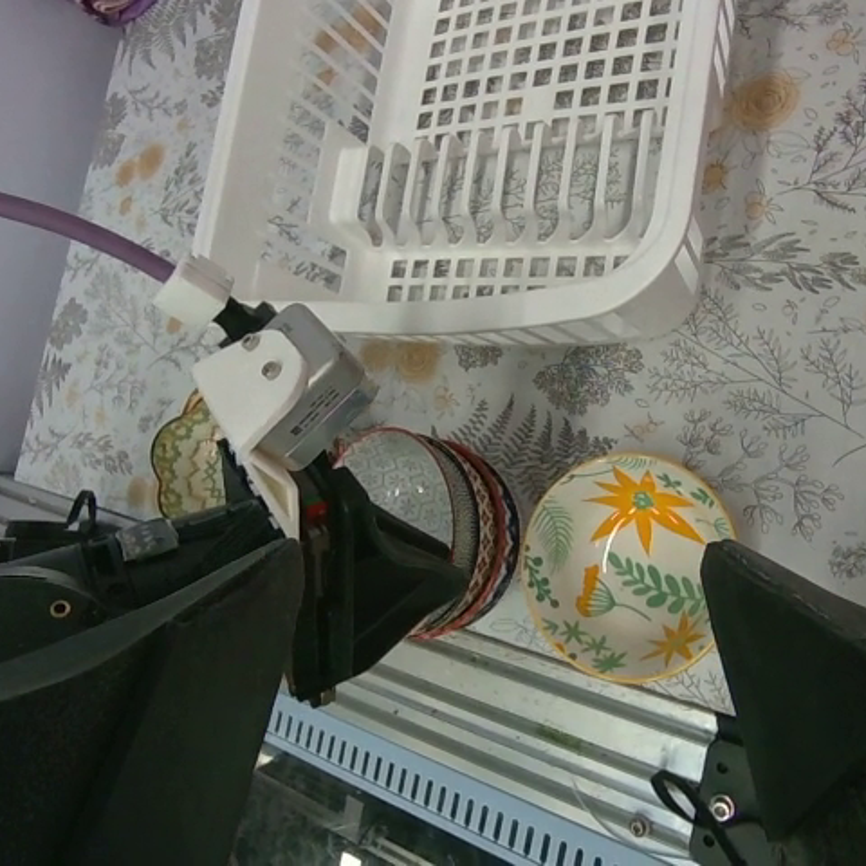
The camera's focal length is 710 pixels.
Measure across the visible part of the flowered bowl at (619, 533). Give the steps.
Physical span ≈ 12.2 cm
Edge pixels: (601, 678), (645, 457)
Span in pixels = √((645 − 601)² + (678 − 457)²) = 225 px
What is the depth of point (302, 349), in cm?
22.4
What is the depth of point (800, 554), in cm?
39.4
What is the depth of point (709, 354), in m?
0.433
